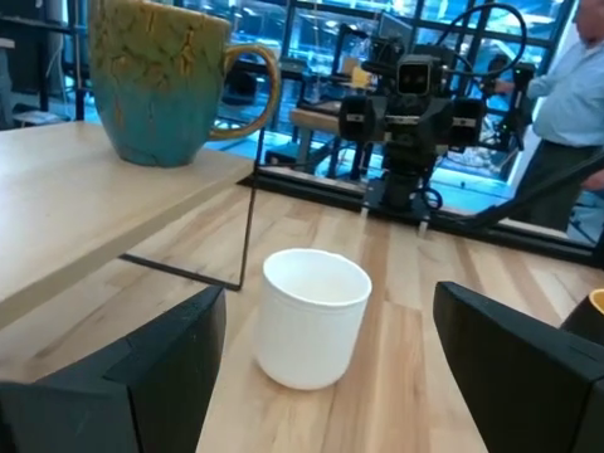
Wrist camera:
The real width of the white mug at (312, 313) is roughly 8 centimeters.
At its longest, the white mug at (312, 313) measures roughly 12 centimeters.
